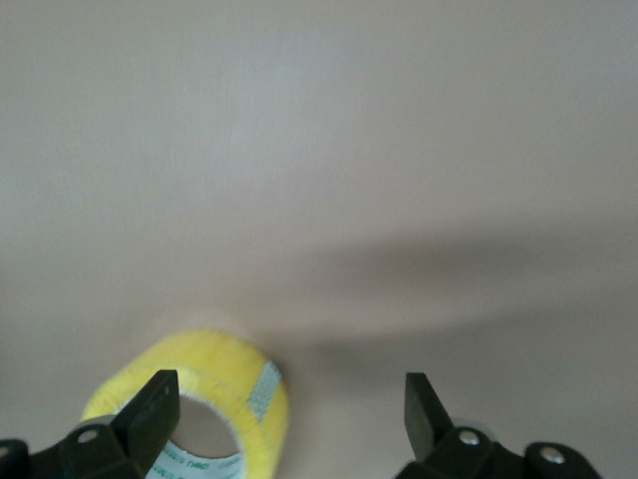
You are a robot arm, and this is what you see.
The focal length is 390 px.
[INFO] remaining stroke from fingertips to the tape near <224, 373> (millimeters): 42
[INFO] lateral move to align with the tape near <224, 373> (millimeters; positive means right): -41
